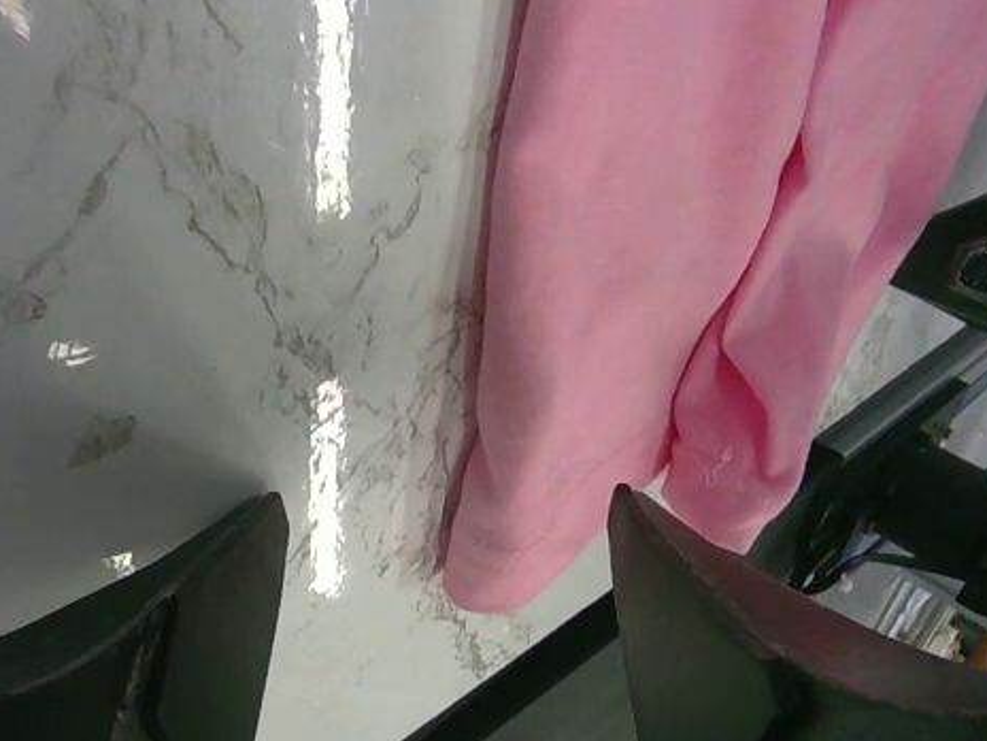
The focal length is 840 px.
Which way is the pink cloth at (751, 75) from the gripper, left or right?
Right
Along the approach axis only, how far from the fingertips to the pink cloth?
About 8.2 cm
